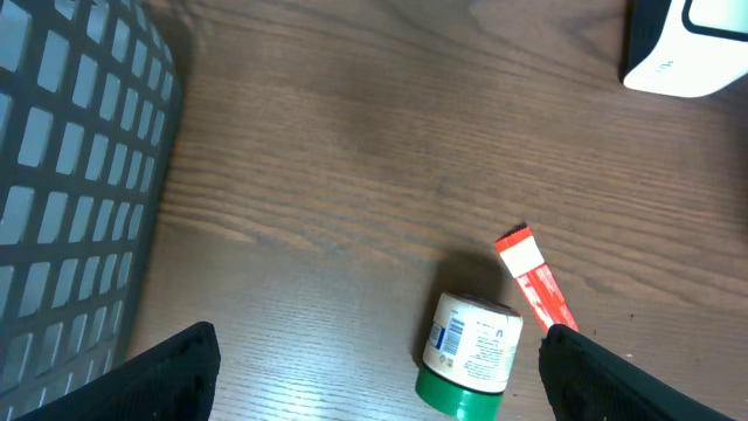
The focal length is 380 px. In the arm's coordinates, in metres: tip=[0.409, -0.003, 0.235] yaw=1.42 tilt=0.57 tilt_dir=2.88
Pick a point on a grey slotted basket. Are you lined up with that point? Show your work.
Grey slotted basket: at (91, 94)
Going straight down, the gripper lands at: (356, 278)
Gap right in the picture ≈ -0.147 m
Gap up in the picture ≈ 0.107 m
Picture right, in the arm's axes = (cos(yaw), sin(yaw)) = (cos(1.42), sin(1.42)) = (0.150, 0.989)
Picture up, in the arm's axes = (-sin(yaw), cos(yaw)) = (-0.989, 0.150)
Move = gap right × picture right + gap up × picture up = -0.147 × (0.150, 0.989) + 0.107 × (-0.989, 0.150) = (-0.128, -0.129) m
Goal = tip + move = (0.409, -0.003) + (-0.128, -0.129) = (0.281, -0.132) m
Distance to move = √((-0.128)² + (-0.129)²) = 0.182 m
Lined up (within 0.02 m)? 0.182 ≥ 0.02, so no
